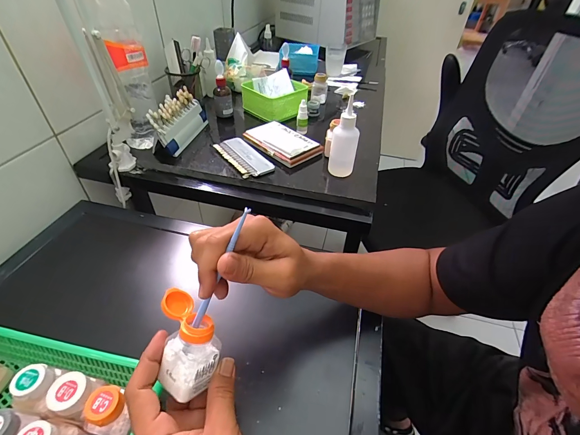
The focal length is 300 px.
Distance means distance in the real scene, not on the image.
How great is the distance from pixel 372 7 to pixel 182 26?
98.3 cm

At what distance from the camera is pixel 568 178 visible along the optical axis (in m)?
0.762

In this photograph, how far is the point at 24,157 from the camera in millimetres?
530

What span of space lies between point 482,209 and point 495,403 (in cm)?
73.2

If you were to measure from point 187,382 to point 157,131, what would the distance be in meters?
0.474

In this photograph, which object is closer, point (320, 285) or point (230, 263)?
point (230, 263)

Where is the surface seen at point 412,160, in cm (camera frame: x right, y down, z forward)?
(93.0, -42.9, 225.9)

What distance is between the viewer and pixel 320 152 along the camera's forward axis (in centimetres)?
63.3

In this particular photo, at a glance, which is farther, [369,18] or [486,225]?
[369,18]

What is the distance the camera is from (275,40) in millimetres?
1516

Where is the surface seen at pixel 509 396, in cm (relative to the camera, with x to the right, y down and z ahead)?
(34.7, 28.4, 47.3)

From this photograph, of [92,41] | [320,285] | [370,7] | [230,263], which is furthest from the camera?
[370,7]

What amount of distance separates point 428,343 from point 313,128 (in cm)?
60.2

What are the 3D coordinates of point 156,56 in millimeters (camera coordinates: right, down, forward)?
(-379, -458, 847)

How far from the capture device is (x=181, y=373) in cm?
26.0

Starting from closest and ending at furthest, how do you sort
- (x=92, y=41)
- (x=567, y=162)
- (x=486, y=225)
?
1. (x=92, y=41)
2. (x=567, y=162)
3. (x=486, y=225)

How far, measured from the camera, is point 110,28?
0.537 meters

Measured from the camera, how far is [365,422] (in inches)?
13.27

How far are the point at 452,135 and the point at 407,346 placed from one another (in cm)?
86.2

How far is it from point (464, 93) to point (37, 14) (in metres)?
1.177

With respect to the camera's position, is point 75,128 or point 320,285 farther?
point 75,128

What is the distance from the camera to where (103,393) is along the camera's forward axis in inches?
11.09

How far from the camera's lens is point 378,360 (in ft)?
1.281
